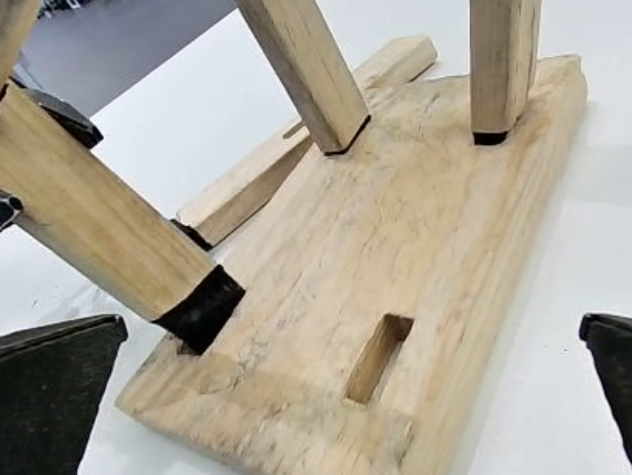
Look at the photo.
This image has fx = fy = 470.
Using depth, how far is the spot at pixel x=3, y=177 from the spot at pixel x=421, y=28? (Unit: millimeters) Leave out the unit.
336
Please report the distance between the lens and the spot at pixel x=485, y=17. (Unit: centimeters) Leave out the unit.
18.2
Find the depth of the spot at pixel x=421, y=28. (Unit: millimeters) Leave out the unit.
407
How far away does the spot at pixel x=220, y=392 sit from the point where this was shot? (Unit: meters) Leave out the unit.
0.186
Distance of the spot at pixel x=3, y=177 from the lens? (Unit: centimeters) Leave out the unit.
18.0
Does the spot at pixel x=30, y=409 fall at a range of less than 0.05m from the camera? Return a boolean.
false
